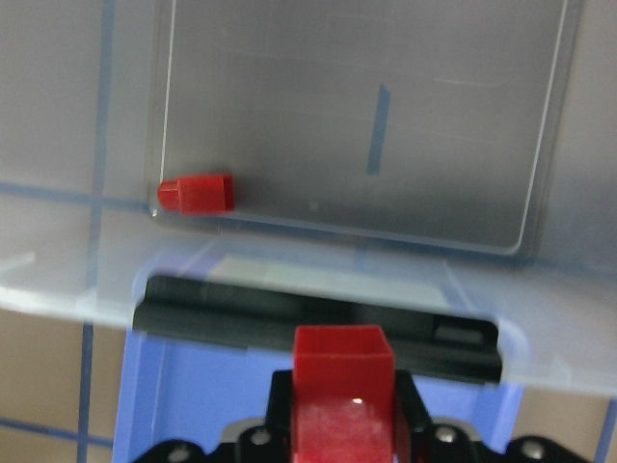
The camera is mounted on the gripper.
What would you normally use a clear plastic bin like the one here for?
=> Storing or carrying things
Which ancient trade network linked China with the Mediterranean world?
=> The Silk Road
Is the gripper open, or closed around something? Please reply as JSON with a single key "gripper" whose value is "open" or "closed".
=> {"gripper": "closed"}
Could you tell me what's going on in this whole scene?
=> A clear plastic container sits above a blue container, with a long black piece running between them. One small red piece lies in the clear container, and another red block is at the bottom of the view by the gripper. Blue lines cross the tan surface around them.
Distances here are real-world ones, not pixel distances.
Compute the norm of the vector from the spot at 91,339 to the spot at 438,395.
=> Around 0.320 m.
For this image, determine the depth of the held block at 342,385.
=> Around 0.142 m.
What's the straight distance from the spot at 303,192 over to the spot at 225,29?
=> Around 0.145 m.
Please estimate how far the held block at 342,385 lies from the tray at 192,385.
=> Around 0.306 m.
